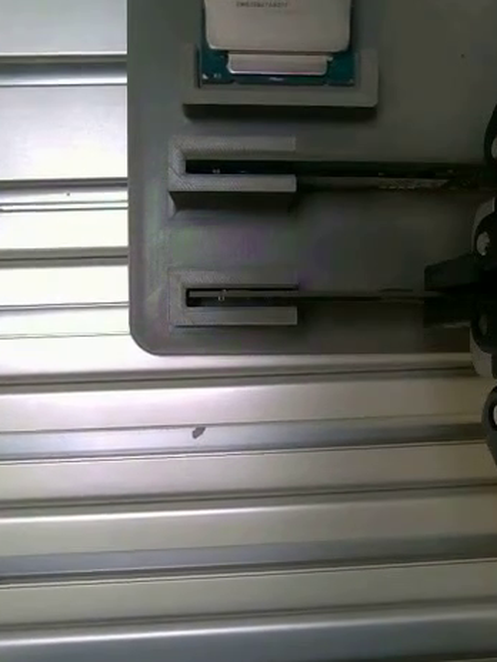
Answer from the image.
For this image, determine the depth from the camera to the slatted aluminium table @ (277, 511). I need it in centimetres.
18.4cm
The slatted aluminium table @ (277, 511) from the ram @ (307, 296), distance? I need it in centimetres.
7.3cm
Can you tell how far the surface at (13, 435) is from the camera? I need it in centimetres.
18.6cm
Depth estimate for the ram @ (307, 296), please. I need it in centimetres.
16.7cm
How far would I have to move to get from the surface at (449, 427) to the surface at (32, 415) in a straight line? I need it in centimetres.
13.8cm
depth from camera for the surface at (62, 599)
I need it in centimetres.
18.4cm
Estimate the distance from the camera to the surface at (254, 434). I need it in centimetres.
18.6cm
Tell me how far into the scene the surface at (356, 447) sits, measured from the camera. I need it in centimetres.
18.5cm
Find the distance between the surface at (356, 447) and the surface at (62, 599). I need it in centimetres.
10.9cm
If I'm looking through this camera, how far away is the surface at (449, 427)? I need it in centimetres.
18.6cm
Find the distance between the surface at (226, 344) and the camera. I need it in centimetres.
17.9cm
